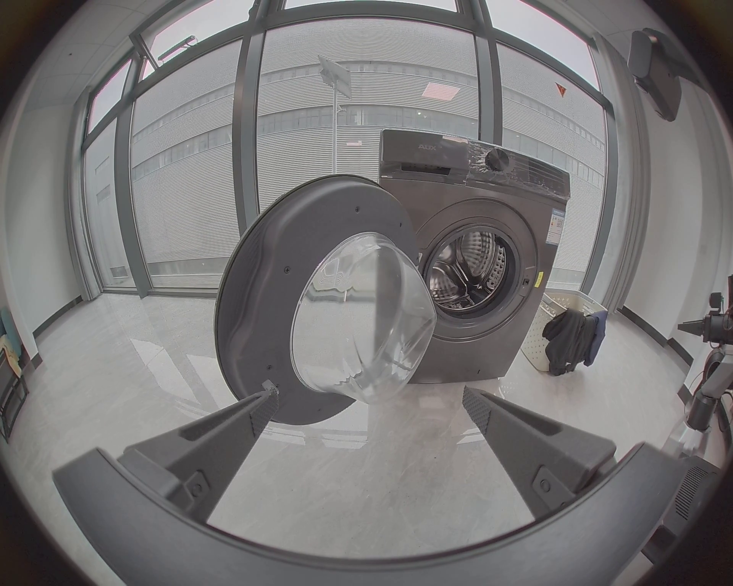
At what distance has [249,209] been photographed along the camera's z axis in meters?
1.076

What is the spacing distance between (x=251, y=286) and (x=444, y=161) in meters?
0.479

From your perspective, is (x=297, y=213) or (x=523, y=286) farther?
(x=523, y=286)

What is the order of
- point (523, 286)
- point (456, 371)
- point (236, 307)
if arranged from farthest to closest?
1. point (456, 371)
2. point (523, 286)
3. point (236, 307)

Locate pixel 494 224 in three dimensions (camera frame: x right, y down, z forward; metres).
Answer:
(0.348, -0.186, 0.466)

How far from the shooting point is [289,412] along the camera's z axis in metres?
0.264

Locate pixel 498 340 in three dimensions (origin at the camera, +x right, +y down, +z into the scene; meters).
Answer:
(0.479, 0.172, 0.632)

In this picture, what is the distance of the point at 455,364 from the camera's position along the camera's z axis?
68.7cm

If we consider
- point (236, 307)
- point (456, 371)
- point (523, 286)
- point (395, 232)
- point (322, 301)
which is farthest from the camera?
point (456, 371)

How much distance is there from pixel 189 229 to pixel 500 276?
6.421ft

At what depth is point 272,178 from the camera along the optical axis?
108.2cm

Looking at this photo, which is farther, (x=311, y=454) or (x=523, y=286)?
(x=523, y=286)

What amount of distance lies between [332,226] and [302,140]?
3.833 ft

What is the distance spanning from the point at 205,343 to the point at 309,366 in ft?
3.422

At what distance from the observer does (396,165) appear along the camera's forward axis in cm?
41.7

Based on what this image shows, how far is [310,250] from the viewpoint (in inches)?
8.76

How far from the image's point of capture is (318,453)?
1.629ft

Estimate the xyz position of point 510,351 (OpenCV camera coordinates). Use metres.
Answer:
(0.567, 0.233, 0.660)

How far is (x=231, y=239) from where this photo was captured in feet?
4.014

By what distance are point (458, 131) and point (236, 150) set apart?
4.313ft

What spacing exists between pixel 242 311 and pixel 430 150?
496mm

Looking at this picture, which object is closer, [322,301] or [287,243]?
[287,243]

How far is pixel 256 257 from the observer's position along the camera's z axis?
0.188 meters
